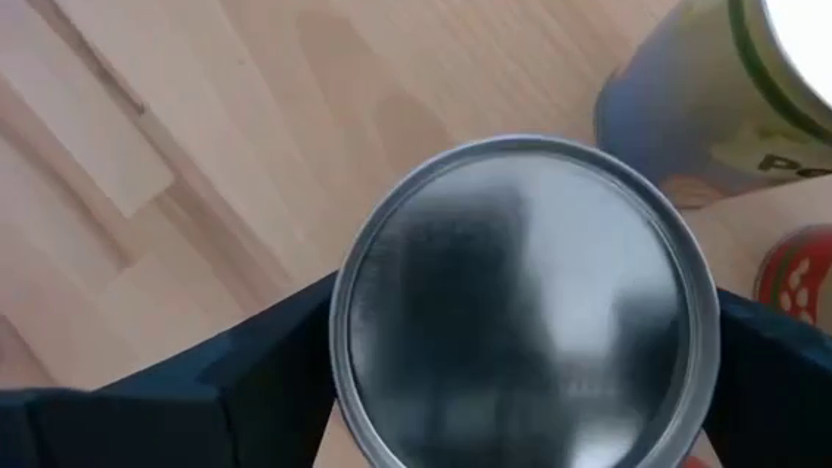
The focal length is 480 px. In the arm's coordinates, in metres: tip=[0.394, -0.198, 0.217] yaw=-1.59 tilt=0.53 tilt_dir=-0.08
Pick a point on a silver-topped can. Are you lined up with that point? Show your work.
Silver-topped can: pixel (524, 324)
Spot straight below the gripper: (515, 288)
Error right in the image ≈ -0.002 m
Error up in the image ≈ -0.006 m
Image right, in the arm's axes = (cos(yaw), sin(yaw)) = (cos(-1.59), sin(-1.59)) = (-0.019, -1.000)
Image up, in the arm's axes = (-sin(yaw), cos(yaw)) = (1.000, -0.019)
Move = error right × image right + error up × image up = -0.002 × (-0.019, -1.000) + (-0.006) × (1.000, -0.019) = (-0.006, 0.002) m
Goal = tip + move = (0.394, -0.198) + (-0.006, 0.002) = (0.388, -0.196) m
Distance to move = √((-0.006)² + 0.002²) = 0.006 m
Lined up (within 0.02 m)? 0.006 < 0.02, so yes
